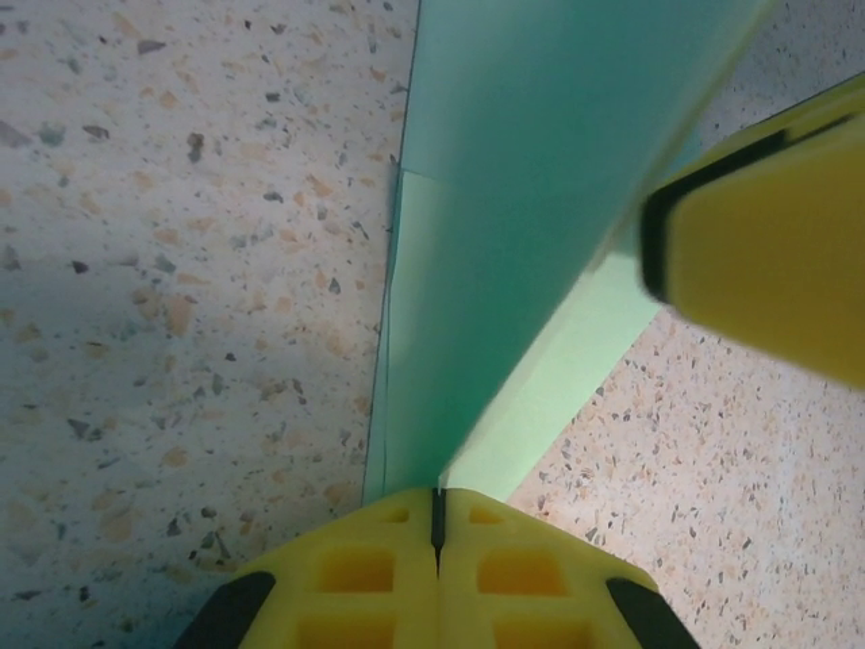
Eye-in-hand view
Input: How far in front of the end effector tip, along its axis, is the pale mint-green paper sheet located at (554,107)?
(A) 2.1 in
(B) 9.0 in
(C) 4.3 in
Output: A
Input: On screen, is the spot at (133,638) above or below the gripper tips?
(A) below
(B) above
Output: A
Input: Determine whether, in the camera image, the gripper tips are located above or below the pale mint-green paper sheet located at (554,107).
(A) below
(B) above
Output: A
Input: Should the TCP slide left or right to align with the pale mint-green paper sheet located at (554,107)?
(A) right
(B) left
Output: A
